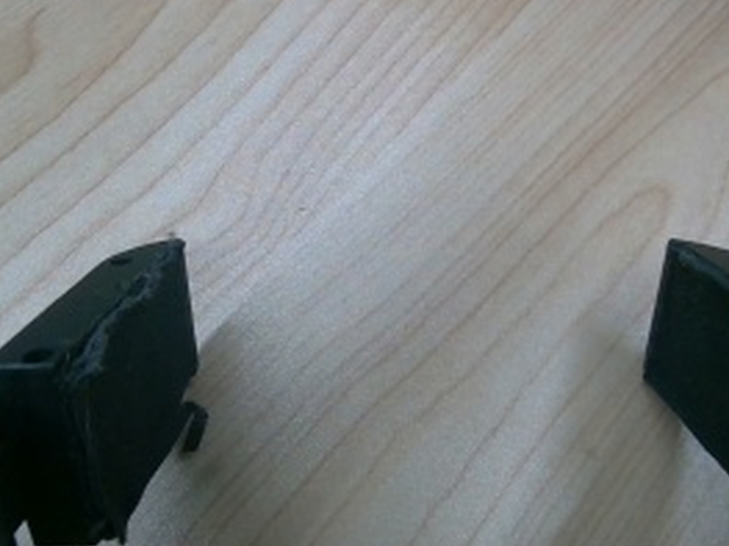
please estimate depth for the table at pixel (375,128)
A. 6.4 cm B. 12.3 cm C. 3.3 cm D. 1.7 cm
B
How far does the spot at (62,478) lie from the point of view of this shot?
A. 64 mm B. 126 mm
A
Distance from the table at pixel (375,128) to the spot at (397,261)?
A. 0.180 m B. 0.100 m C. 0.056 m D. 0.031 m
D
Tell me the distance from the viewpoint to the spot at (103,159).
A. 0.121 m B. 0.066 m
A
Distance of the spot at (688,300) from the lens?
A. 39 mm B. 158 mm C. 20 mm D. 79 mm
D
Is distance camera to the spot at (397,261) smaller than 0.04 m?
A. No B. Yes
A
